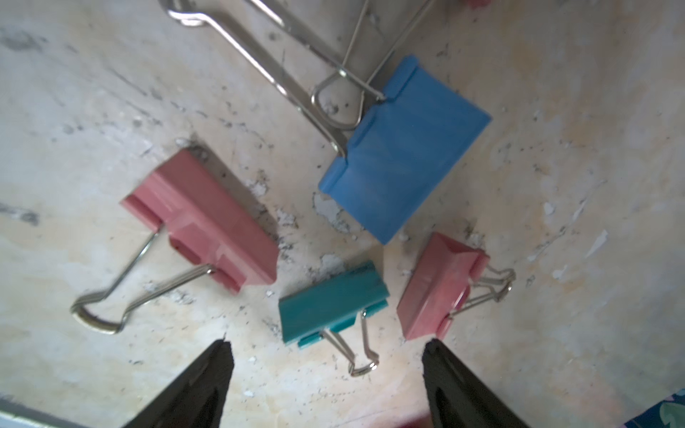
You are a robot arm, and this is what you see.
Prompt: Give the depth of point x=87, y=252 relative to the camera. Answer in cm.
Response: 8.7 cm

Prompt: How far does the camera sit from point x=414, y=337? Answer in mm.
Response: 125 mm

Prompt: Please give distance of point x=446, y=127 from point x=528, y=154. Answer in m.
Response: 0.069 m

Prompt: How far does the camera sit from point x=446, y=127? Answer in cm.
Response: 7.7 cm

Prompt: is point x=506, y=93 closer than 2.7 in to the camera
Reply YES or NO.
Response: NO

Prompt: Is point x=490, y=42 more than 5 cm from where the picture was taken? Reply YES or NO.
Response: YES

